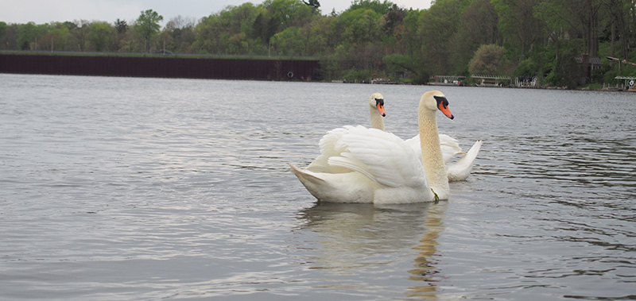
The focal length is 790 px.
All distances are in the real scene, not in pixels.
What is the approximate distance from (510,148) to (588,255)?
12.7m

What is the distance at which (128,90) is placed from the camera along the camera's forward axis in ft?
234

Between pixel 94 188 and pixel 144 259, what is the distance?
4.29 metres

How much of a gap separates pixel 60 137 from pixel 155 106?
20.0 metres

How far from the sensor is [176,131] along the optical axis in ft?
74.5

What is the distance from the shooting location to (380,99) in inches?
485

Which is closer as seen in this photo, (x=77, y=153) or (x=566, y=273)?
(x=566, y=273)

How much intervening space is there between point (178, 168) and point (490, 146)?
9920mm

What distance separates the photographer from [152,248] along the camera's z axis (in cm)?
747

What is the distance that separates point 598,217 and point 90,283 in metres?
6.37

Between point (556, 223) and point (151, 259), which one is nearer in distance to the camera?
point (151, 259)

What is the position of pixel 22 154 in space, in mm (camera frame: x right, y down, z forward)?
(-5590, 75, 14898)

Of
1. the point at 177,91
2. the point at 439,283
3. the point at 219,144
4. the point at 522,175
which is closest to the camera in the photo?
the point at 439,283

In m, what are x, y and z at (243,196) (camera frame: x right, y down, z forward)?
(-1.03, 0.64, 10.86)

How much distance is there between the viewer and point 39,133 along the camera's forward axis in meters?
19.8

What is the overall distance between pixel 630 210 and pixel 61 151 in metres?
10.8

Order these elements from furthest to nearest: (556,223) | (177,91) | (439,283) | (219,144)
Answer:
1. (177,91)
2. (219,144)
3. (556,223)
4. (439,283)

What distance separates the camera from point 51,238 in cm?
781

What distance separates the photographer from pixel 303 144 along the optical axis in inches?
787

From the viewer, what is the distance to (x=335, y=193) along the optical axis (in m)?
9.87

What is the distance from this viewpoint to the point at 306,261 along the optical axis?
7.17 m

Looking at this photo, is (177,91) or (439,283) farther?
(177,91)

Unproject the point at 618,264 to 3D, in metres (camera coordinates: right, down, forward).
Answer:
(2.82, 1.07, 7.39)
